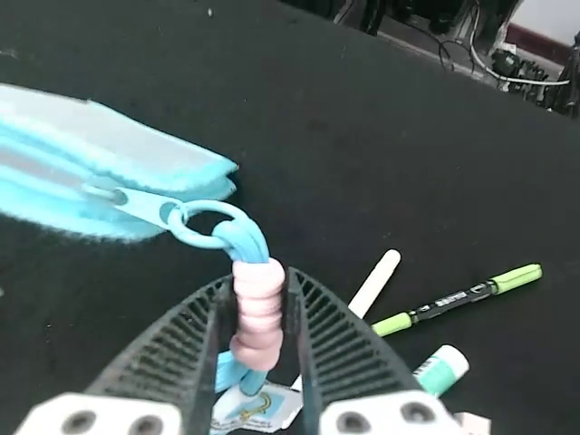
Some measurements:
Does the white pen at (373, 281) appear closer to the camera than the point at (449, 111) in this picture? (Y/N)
Y.
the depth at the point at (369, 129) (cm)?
34 cm.
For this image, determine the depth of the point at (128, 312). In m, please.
0.27 m.
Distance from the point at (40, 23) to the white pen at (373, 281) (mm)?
359 mm.
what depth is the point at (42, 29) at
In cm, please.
36 cm.
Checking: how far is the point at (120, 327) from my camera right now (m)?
0.26 m.
